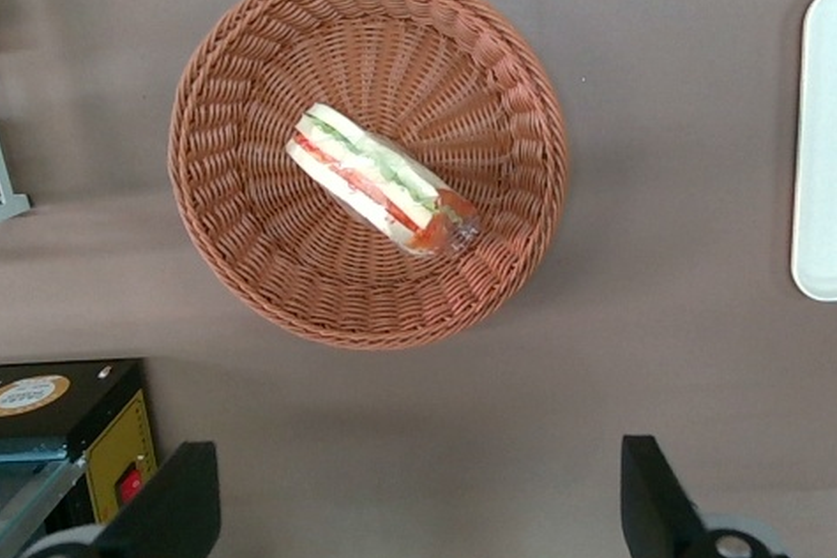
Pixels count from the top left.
**To get the tool pointing straight at the plastic-wrapped wedge sandwich, which way do I go and by how much, in inches? Answer in JSON. Positive means left and up.**
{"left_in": 2.3, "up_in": 0.8}

**Tool tip moves 9 in along its heading. Still short of the plastic-wrapped wedge sandwich afterwards? Answer in JSON.**
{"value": true}

